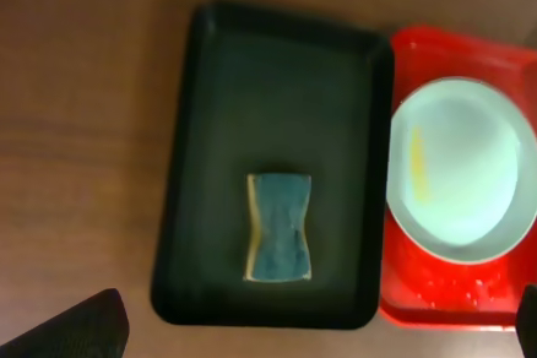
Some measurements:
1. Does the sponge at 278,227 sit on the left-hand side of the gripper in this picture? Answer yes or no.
Yes.
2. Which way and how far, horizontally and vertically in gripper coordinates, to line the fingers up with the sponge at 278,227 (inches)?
left 1.5; down 4.8
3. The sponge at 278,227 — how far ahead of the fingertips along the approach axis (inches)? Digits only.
8.3
